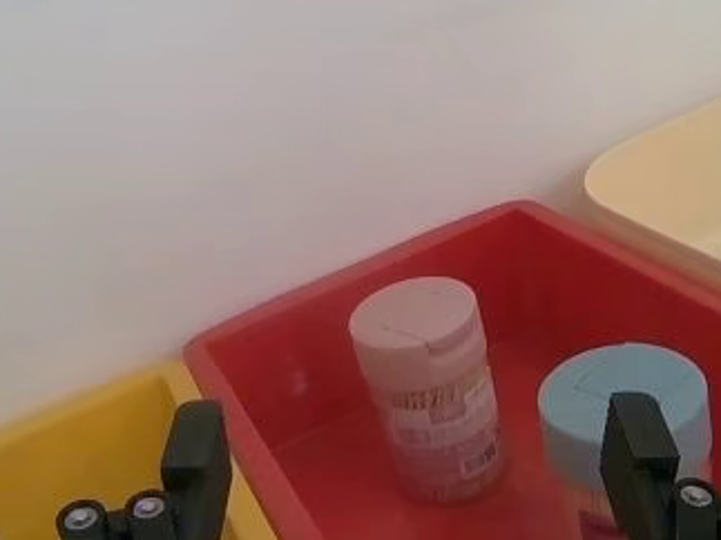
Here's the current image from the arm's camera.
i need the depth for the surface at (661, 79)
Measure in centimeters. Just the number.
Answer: 47.5
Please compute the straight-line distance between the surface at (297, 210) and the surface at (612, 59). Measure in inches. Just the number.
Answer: 7.3
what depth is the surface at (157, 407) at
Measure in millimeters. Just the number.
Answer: 380
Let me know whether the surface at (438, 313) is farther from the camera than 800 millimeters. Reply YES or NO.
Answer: NO
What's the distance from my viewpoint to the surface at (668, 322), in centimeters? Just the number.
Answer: 35.1
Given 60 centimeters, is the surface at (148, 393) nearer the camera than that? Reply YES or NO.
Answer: YES
